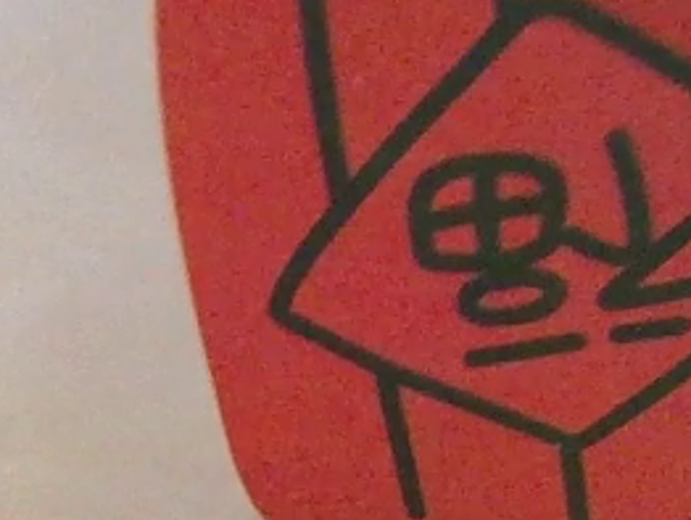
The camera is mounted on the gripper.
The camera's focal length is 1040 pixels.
- Camera distance of pixel 146,183, in cm?
- 6.8 cm
- Depth to pixel 549,51, please. In cm, please.
- 6.6 cm
- Along the viewing direction, how far away is pixel 636,497, in cm?
- 8.1 cm
- If you stretched a string from pixel 462,241 straight to pixel 549,51, how long would it be, in cm?
- 1.3 cm
- Report the point-to-point distance between pixel 420,463 and pixel 636,497. In cm, please.
- 1.7 cm
- Report the depth value at pixel 420,463. In cm, please.
- 7.8 cm
- Camera distance of pixel 236,35, in cm?
- 6.5 cm
